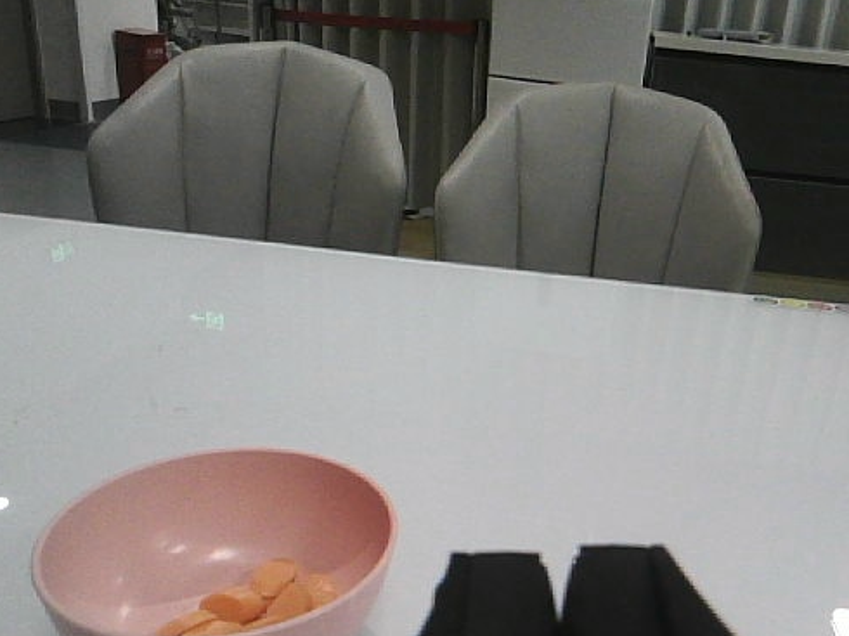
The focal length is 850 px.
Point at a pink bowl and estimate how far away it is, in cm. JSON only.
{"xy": [175, 531], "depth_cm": 38.8}
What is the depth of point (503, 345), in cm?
70.1
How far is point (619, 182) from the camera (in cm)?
125.1
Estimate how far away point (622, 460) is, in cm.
54.5
